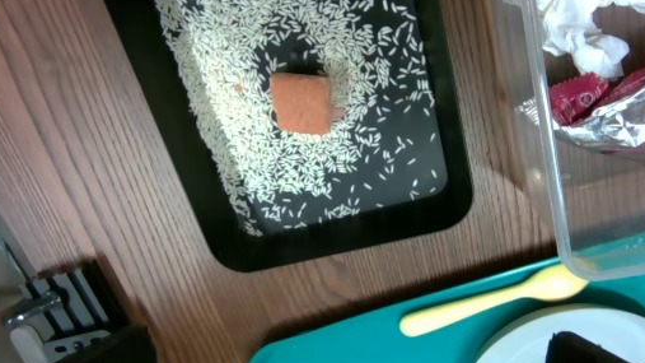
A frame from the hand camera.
Determine the distance from the spot at (356, 353) to the spot at (4, 291). (Unit: cm) Leave out the unit.
=> 161
how far apart the spot at (220, 192) and the spot at (307, 9)
(Unit: cm) Leave out the unit.
=> 15
What's the length of the vector from the spot at (607, 319) to the spot at (639, 42)? (Unit: cm) Leave out the unit.
=> 21
The spot at (639, 42) and the spot at (356, 353): which of them is farther from the lens?
=> spot at (356, 353)
In this image, is the spot at (421, 335) over 20 centimetres away from the camera?
=> Yes.
Please report the distance between the lens and the spot at (4, 291). (Unit: cm) Leave out the unit.
=> 148
